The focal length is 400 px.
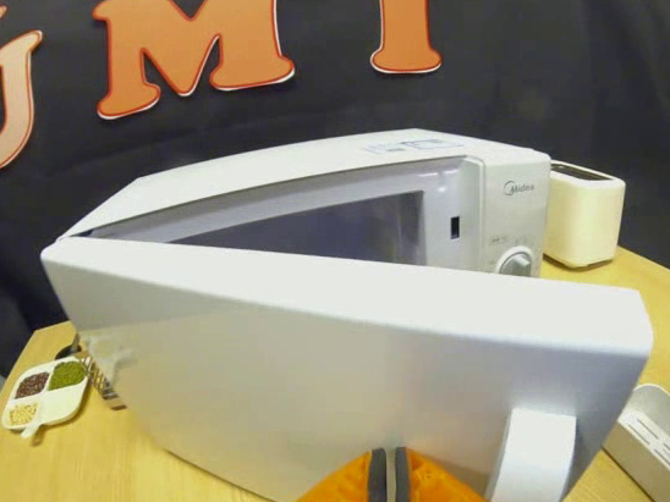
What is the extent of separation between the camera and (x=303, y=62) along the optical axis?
668mm

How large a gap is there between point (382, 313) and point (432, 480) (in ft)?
0.231

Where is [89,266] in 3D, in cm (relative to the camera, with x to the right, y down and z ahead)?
(-13.6, 0.6, 18.5)

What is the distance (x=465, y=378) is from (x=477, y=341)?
0.017 m

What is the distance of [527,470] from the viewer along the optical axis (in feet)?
0.292

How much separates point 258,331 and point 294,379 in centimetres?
2.7

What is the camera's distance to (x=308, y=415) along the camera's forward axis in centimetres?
15.5

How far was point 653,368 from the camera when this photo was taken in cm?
30.0

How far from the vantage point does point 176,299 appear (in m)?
0.155

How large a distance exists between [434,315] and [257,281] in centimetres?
6.5

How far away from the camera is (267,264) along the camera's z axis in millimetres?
149

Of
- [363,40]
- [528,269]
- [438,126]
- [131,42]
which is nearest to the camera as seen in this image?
[528,269]

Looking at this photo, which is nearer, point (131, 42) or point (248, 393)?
point (248, 393)

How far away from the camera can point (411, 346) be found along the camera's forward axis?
0.368 feet

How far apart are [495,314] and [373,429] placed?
3.06 inches

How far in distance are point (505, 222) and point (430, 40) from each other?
629mm

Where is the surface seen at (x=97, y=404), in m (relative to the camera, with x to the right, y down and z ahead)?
(-0.330, 0.219, 0.418)

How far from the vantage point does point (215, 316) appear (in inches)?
5.82

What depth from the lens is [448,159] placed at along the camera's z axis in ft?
0.947

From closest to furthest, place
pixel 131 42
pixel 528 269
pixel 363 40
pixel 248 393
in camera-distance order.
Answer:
pixel 248 393 → pixel 528 269 → pixel 131 42 → pixel 363 40

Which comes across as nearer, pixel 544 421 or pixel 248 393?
pixel 544 421

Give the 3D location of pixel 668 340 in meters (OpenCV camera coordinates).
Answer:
(0.402, 0.112, 0.335)

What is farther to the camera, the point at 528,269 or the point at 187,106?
the point at 187,106
